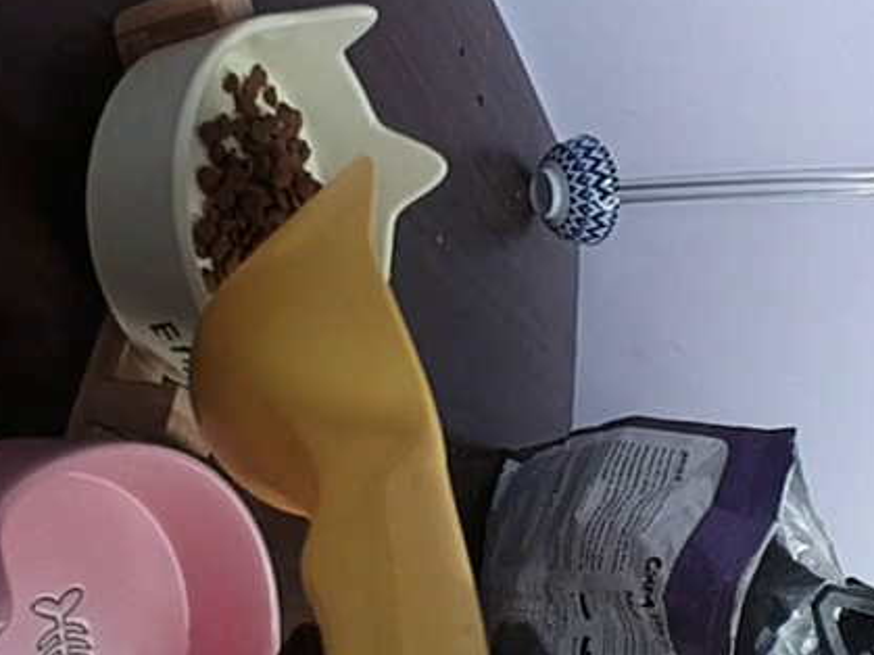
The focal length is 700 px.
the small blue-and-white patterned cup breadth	89 mm
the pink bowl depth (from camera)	159 mm
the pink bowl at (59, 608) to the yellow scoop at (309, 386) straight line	111 mm
